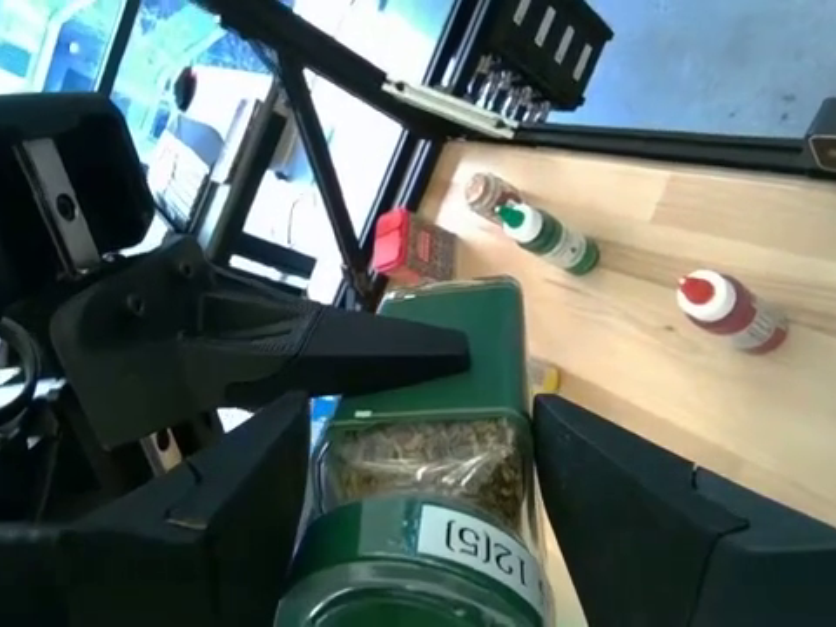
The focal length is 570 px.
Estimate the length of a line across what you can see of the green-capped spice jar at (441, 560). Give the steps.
True size: about 3.9 cm
Edges: (295, 560), (539, 560)
Apparent size = 539 - 295 = 244 px
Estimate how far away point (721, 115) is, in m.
1.254
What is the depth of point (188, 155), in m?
1.228
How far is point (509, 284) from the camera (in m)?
0.153
